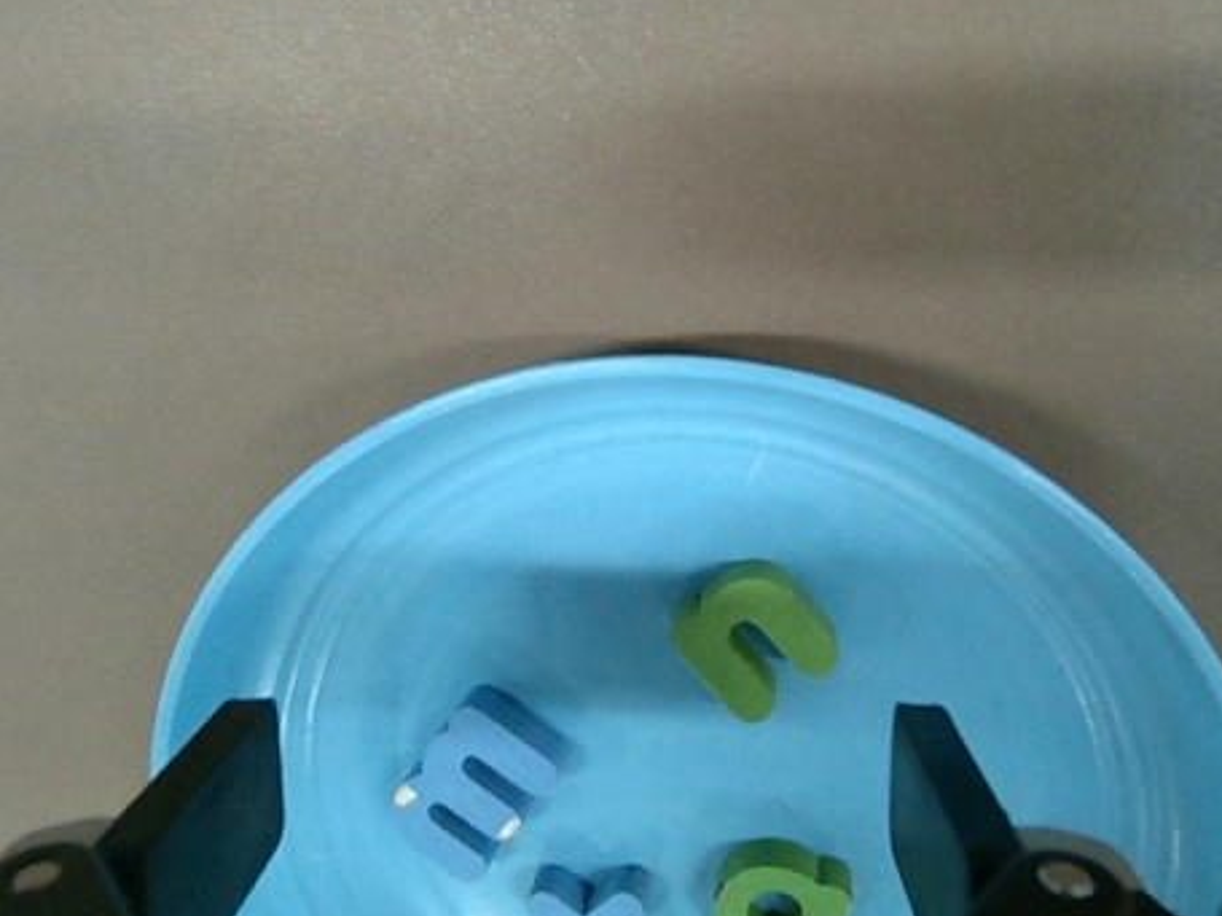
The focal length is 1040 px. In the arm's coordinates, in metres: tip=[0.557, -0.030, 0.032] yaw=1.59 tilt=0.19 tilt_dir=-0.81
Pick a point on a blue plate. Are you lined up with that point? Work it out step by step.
Blue plate: pixel (592, 492)
Where the gripper would land: (621, 657)
Error right in the image ≈ -0.003 m
Error up in the image ≈ 0.034 m
Image right, in the arm's axes = (cos(yaw), sin(yaw)) = (cos(1.59), sin(1.59)) = (-0.019, 1.000)
Image up, in the arm's axes = (-sin(yaw), cos(yaw)) = (-1.000, -0.019)
Move = error right × image right + error up × image up = -0.003 × (-0.019, 1.000) + 0.034 × (-1.000, -0.019) = (-0.034, -0.004) m
Goal = tip + move = (0.557, -0.030) + (-0.034, -0.004) = (0.523, -0.034) m
Distance to move = √((-0.034)² + (-0.004)²) = 0.034 m
Lined up (within 0.02 m)? 0.034 ≥ 0.02, so no
